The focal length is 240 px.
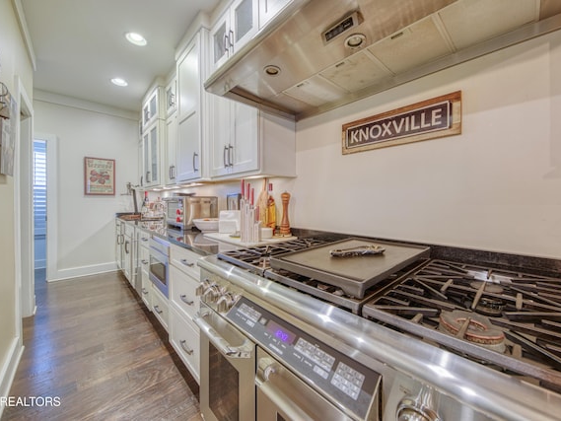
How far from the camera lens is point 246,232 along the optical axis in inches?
57.6

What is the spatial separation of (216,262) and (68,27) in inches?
103

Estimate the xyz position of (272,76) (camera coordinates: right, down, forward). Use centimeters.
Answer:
(-3, -61, 112)

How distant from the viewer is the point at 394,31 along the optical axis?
816mm

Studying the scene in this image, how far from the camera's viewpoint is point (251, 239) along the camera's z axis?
145cm

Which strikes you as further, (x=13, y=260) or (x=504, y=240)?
(x=13, y=260)

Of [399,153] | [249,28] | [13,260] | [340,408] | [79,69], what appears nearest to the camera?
[340,408]

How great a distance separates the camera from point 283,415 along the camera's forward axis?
0.65 m

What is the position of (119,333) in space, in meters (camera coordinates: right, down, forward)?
(-1.37, 1.06, 2.13)

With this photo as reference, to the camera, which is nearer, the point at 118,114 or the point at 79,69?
the point at 79,69

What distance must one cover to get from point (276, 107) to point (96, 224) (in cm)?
381

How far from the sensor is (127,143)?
4.13 metres

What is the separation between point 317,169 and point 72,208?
3.97 meters

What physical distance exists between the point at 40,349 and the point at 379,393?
2579 mm

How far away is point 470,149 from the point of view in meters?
0.92

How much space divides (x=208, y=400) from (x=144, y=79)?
3.44 m

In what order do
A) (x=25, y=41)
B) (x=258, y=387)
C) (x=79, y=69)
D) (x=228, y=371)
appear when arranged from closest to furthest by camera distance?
1. (x=258, y=387)
2. (x=228, y=371)
3. (x=25, y=41)
4. (x=79, y=69)

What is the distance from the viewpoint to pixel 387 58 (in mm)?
996

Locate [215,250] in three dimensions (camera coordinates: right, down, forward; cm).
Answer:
(-33, 21, 126)

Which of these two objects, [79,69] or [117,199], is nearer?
[79,69]

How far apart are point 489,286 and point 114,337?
8.38ft

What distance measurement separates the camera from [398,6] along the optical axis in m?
0.71

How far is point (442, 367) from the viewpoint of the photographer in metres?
0.40
